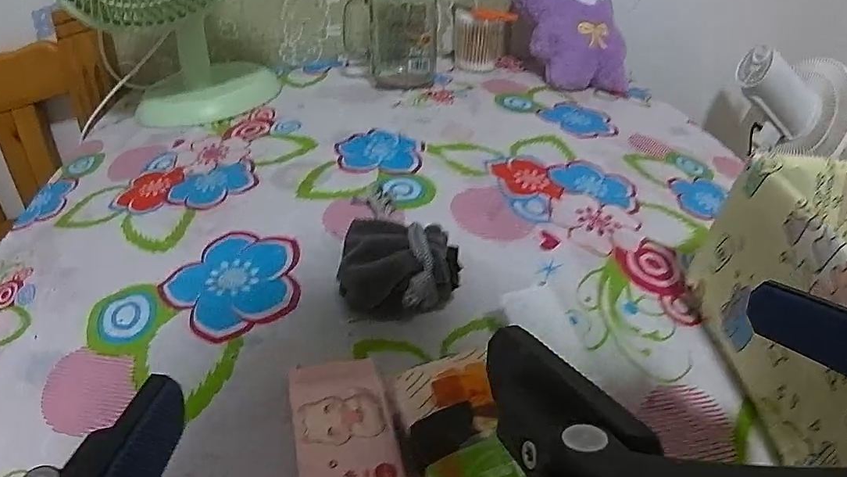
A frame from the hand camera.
1. Which side of the pink tissue pack is the inner side, facing the cotton swab jar, in the image, right or left?
Right
2. If someone claimed the purple plush is larger than the grey drawstring pouch, would they be in error?
No
3. Would the purple plush be in the half of this photo touching the neighbouring image if the neighbour went on the right?
Yes
4. Would sliding the pink tissue pack rightward in the image start closing the horizontal gap to the cotton swab jar?
Yes
5. If the robot must leave behind whichever item appears nearer the top of the photo, which of the grey drawstring pouch or the cotton swab jar does it take?
The grey drawstring pouch
6. Pick the item nearer the photo's left edge: the grey drawstring pouch or the purple plush?
The grey drawstring pouch
